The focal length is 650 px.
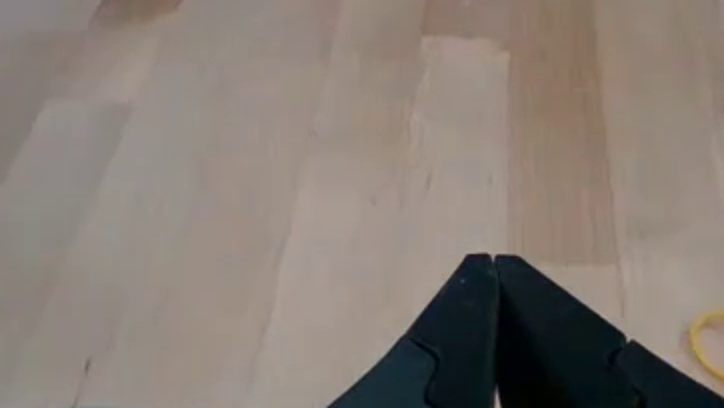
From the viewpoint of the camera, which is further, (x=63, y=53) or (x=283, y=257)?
(x=63, y=53)

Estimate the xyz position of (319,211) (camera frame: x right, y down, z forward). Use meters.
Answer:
(-0.018, 0.003, 0.290)

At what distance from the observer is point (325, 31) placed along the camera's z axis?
13.89 inches

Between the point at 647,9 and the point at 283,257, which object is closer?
the point at 283,257

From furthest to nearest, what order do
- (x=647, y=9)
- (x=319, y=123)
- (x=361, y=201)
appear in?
(x=647, y=9)
(x=319, y=123)
(x=361, y=201)

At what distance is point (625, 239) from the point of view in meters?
0.269

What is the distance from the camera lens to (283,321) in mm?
264

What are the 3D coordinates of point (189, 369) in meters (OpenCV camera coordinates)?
(-0.066, 0.063, 0.258)

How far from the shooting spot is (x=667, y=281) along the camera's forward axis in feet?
0.843

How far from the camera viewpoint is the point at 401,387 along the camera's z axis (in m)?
0.064

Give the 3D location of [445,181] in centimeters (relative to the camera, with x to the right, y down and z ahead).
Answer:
(3.8, -1.1, 29.3)

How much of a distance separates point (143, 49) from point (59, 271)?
133 mm

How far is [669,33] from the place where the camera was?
1.085 ft

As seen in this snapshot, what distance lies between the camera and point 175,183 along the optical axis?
0.306 metres

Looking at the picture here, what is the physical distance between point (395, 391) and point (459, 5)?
324mm

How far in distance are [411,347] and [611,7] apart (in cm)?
32.7

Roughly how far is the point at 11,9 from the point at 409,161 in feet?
0.841

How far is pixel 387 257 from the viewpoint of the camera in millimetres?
275

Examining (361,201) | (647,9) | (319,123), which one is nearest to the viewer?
(361,201)

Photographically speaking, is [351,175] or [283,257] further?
[351,175]

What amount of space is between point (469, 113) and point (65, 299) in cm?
19.6

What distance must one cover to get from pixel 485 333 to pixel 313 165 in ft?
0.768

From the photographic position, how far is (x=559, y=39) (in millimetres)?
334
